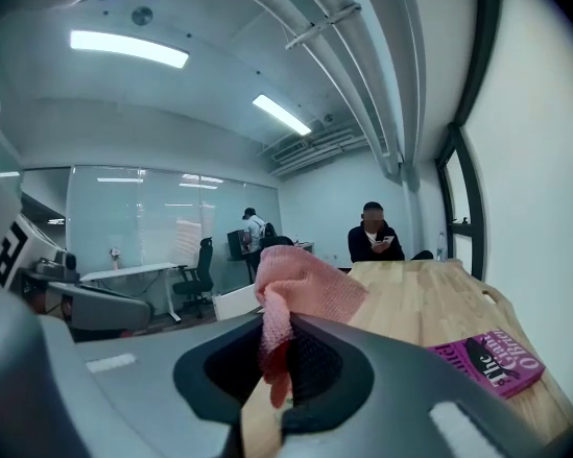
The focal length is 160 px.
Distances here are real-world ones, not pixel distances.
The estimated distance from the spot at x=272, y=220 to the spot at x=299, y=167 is 155 centimeters.
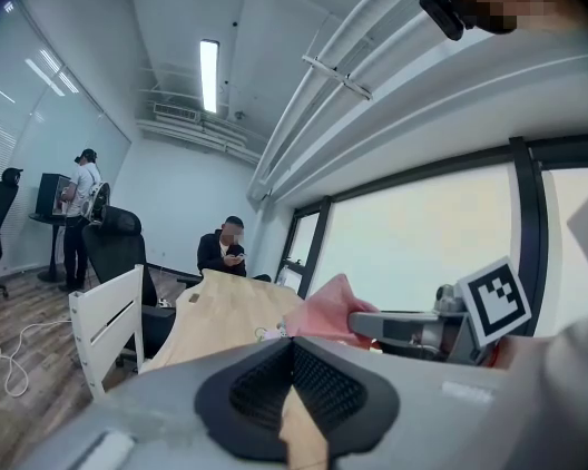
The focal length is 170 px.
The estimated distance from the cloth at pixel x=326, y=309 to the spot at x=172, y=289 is 288 centimeters.
